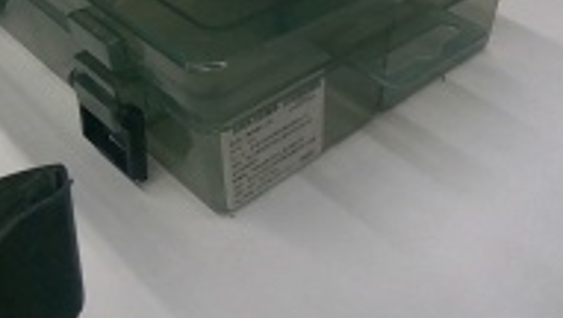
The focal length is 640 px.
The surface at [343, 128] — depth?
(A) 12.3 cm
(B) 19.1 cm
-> (B)
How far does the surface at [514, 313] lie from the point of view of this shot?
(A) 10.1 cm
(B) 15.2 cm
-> (B)
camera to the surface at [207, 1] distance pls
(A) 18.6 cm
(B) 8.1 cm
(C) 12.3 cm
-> (A)
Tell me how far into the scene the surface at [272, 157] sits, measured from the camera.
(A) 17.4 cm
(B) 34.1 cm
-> (A)
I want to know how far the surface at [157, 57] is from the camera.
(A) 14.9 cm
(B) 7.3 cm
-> (A)
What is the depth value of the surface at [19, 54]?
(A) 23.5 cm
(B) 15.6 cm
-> (A)
